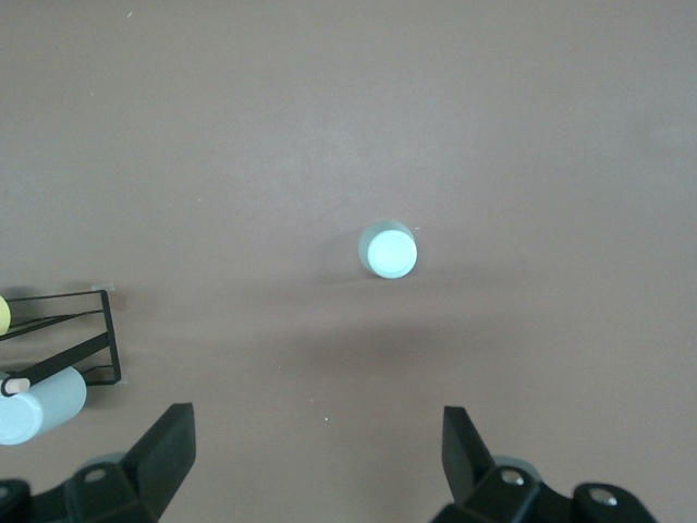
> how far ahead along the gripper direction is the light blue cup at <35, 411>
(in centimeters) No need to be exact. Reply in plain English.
In the gripper's forward direction, the gap from the tips to the light blue cup at <35, 411> measures 26 cm.
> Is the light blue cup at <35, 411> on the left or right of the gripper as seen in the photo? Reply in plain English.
To center on the light blue cup at <35, 411>, the arm must translate left.
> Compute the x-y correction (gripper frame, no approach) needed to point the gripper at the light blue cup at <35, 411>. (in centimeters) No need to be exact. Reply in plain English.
Aligning the claw with the light blue cup at <35, 411> in the gripper frame takes 31 cm to the left and 12 cm down.
